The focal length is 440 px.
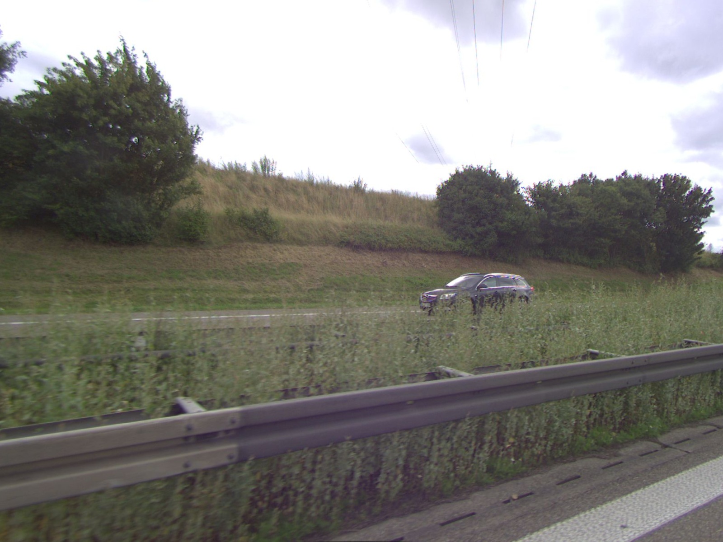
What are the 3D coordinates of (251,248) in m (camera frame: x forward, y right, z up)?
(21.39, -5.29, 1.06)

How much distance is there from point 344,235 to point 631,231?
85.0 ft

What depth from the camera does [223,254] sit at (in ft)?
66.7

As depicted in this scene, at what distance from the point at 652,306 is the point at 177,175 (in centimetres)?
1876

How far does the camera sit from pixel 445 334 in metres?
5.51

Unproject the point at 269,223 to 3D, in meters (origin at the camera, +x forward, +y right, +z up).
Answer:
(22.75, -4.71, 2.33)

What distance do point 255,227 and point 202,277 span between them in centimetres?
457

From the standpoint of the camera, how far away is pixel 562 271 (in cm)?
3212

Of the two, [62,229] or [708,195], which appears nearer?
[62,229]

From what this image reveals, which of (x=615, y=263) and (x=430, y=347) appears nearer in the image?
(x=430, y=347)

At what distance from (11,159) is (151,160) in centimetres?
635

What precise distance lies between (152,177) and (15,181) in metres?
4.80

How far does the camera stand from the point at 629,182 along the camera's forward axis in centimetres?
3727

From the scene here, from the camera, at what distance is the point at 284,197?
29.1 meters

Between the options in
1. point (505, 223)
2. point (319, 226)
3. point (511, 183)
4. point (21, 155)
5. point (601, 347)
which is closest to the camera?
point (601, 347)

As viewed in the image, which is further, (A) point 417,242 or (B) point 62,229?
(A) point 417,242

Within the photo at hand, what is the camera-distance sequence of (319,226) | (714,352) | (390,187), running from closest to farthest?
(714,352), (319,226), (390,187)

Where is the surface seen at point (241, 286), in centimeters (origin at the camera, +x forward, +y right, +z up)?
(1882, -509, -63)

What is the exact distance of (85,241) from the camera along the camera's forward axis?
18.0 meters

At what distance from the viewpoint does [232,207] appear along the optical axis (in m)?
22.3

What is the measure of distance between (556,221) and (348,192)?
15.5 meters

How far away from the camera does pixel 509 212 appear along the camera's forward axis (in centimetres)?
2920

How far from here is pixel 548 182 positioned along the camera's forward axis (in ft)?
106
